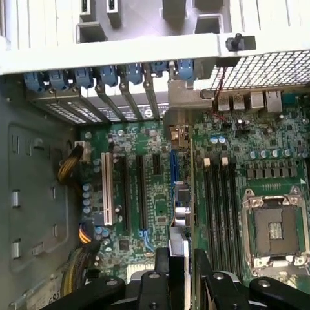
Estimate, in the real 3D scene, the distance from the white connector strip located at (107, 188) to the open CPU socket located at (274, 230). Somewhere around 20.5 cm.
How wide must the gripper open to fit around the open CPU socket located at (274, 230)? Maybe 7.6 cm.
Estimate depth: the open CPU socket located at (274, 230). 30.0 cm, roughly.
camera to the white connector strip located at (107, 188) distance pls I'd say 30.4 cm.
